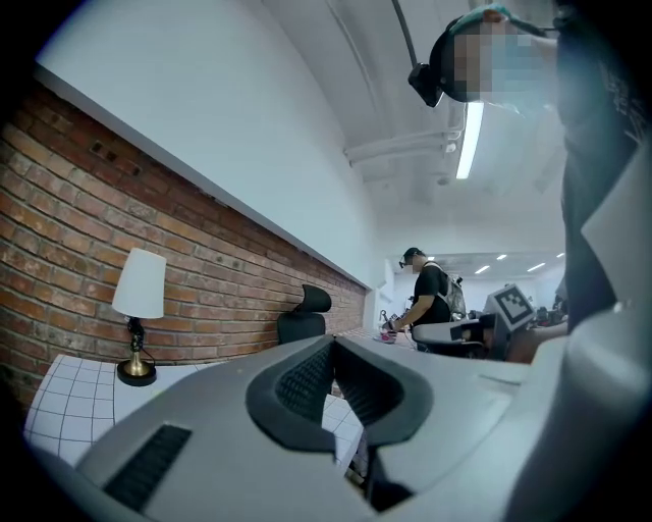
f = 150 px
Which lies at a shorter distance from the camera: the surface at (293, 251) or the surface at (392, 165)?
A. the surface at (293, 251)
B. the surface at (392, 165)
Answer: A
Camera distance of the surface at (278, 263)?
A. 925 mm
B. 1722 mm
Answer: A
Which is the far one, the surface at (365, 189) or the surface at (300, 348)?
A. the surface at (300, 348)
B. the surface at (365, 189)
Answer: B
